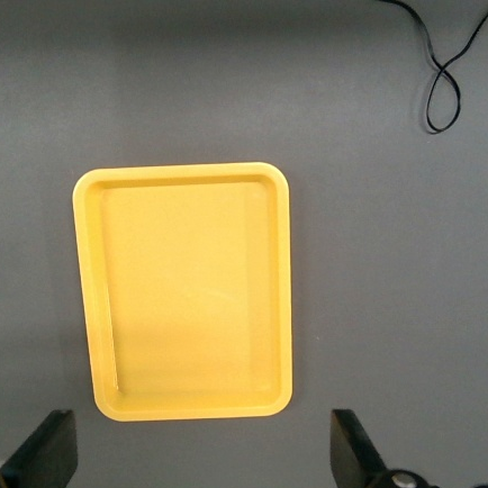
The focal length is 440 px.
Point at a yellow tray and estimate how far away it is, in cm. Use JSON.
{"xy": [183, 244], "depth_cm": 57.1}
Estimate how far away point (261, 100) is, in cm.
53.8
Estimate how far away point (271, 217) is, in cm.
56.1
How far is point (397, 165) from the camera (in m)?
0.551
